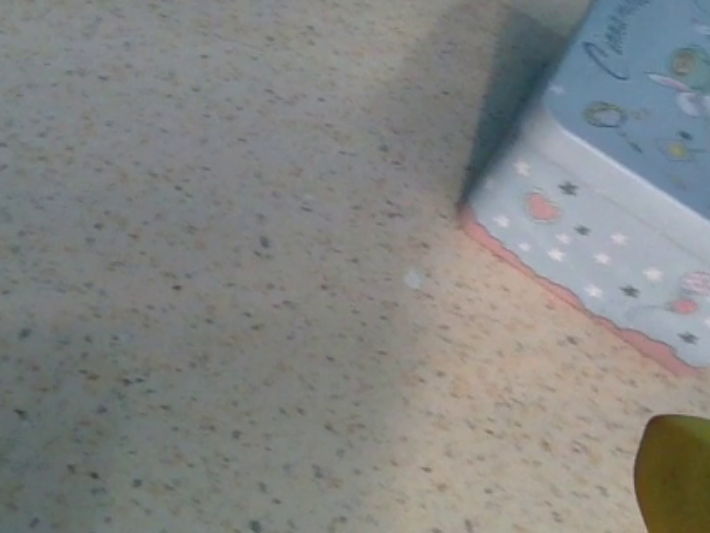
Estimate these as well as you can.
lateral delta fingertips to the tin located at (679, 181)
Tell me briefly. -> 5.4 inches to the right, roughly.
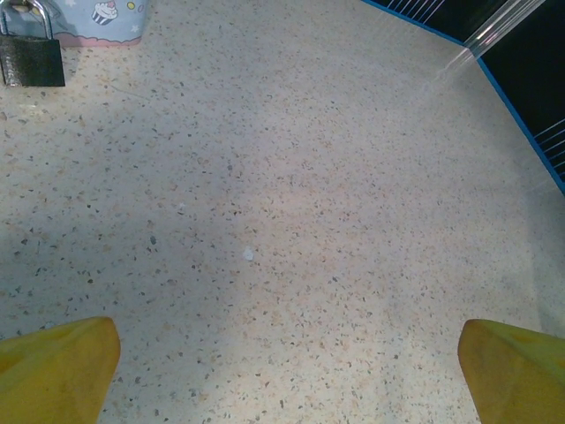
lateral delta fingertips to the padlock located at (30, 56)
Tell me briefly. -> 6.1 inches to the left, roughly.
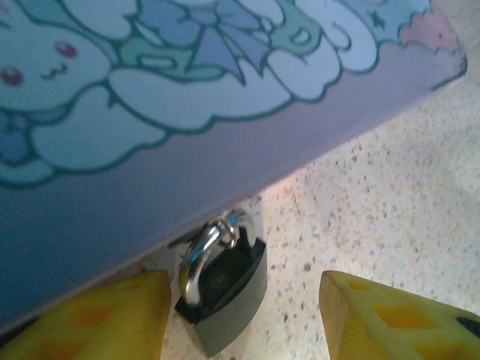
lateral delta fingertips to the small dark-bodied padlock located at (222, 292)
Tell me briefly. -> 0.2 inches to the left, roughly.
